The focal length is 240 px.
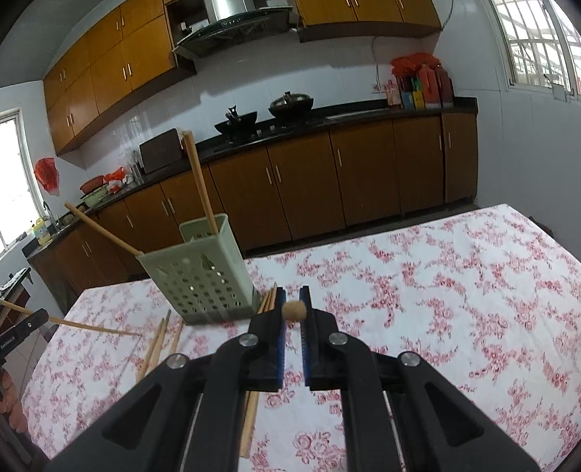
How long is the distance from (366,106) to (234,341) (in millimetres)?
2013

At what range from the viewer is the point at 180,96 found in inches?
61.87

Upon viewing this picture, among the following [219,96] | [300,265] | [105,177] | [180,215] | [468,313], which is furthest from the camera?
[105,177]

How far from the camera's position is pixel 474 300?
234 millimetres

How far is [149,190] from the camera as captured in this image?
1384 mm

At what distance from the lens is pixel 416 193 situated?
1449mm

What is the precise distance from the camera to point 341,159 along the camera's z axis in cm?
134.6

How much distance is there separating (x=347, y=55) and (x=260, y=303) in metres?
1.979

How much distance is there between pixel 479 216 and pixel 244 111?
178.3cm

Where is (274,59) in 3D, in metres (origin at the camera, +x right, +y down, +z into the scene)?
(-0.133, -1.399, 1.465)

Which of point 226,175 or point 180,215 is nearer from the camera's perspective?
point 226,175

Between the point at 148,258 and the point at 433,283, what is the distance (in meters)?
0.392

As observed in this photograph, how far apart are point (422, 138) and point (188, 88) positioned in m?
1.841

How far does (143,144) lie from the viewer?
169.7cm

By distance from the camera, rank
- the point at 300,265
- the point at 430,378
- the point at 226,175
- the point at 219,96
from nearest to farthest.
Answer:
the point at 430,378 < the point at 300,265 < the point at 226,175 < the point at 219,96

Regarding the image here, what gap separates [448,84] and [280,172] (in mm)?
1512

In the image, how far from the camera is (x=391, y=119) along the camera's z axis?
120.9 centimetres

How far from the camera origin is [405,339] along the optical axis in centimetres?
22.8

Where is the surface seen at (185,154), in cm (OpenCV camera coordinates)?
(-89.7, -69.2, 177.1)

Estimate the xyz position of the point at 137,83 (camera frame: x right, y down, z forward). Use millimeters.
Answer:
(-1124, -1120, 1167)

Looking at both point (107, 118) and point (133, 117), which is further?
point (133, 117)

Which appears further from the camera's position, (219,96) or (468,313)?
(219,96)

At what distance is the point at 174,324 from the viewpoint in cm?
33.9
